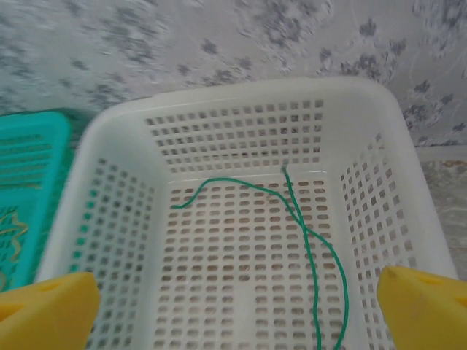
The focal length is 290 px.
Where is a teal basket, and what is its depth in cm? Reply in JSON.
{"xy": [36, 154], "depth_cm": 31.2}
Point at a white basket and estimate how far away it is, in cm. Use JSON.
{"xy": [213, 273], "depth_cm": 27.7}
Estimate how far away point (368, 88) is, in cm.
22.2
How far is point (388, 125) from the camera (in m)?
0.207
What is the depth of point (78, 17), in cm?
20.2
